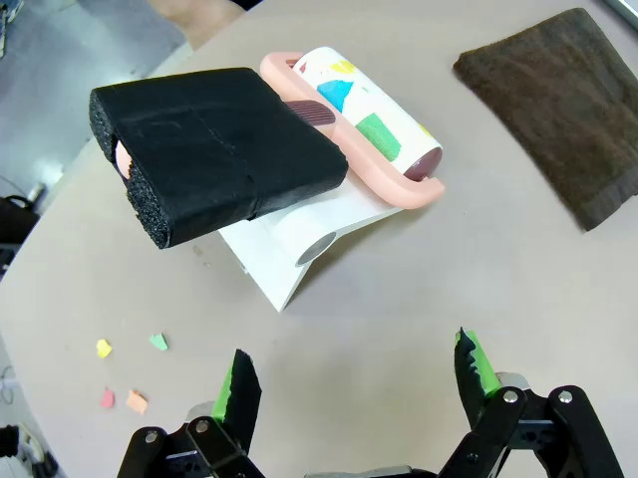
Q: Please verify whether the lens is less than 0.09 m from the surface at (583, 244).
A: nope
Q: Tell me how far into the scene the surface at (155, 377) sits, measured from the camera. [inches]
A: 10.2
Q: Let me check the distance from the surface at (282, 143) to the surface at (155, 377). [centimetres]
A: 22.2
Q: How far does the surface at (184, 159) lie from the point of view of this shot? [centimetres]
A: 11.2
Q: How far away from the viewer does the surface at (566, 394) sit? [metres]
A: 0.087
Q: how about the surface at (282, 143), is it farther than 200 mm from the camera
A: nope
